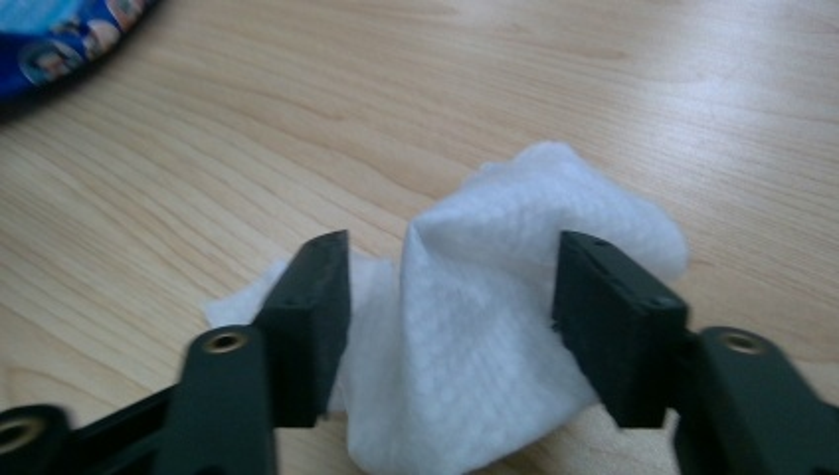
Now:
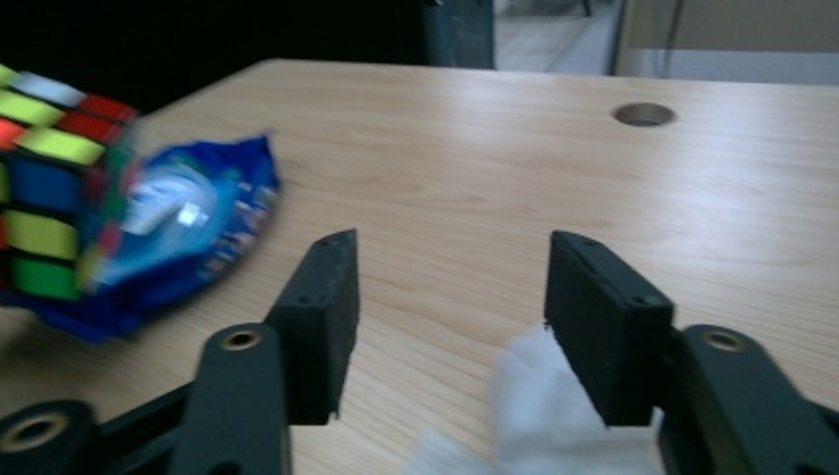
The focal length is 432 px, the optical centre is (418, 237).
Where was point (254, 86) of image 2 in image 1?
out of view
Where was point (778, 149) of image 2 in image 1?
out of view
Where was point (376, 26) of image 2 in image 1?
out of view
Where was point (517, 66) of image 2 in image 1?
out of view
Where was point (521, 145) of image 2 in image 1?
out of view
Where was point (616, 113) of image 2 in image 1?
out of view
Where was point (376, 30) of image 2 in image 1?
out of view
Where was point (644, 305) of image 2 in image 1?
on the gripper
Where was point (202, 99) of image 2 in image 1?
out of view
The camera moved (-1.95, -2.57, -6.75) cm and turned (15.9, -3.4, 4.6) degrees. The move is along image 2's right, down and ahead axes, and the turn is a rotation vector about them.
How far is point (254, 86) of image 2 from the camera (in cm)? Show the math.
In image 1: out of view, so can't triangulate
Depth by eye ~ 58.3 cm
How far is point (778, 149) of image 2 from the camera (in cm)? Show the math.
In image 1: out of view, so can't triangulate
Depth by eye ~ 30.4 cm
